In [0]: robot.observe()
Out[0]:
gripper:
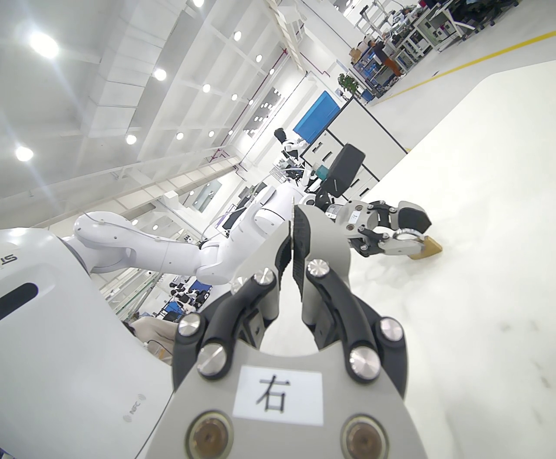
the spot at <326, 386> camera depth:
6.2 cm.
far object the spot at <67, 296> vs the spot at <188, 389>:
The spot at <67, 296>.
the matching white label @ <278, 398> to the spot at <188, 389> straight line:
2.9 cm.
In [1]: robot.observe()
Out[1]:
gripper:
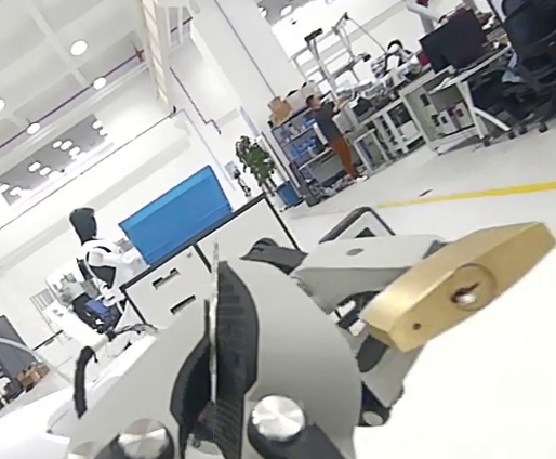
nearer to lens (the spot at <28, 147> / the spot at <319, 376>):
The spot at <319, 376>.
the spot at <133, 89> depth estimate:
667.7 cm.
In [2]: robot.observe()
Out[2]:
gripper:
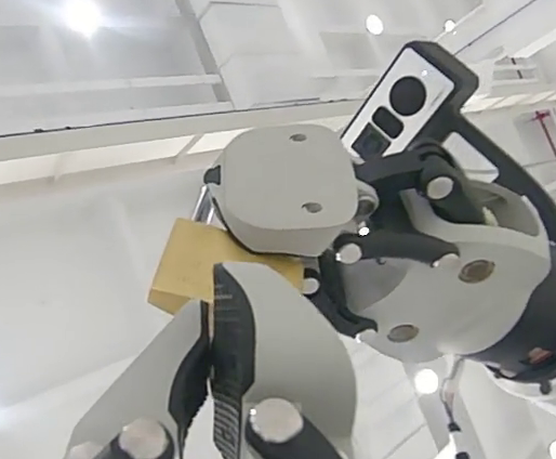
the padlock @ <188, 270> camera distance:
16.3 cm.
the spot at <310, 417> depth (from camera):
10.3 cm.
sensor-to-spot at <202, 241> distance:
17.1 cm.
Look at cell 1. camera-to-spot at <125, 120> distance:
660.5 cm.
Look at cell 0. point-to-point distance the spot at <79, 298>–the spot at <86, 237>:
16.5 cm.
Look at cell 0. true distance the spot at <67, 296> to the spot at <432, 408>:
49.5 cm.
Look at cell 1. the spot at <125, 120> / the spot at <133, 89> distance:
42.4 cm.
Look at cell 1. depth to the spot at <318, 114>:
606.3 cm.
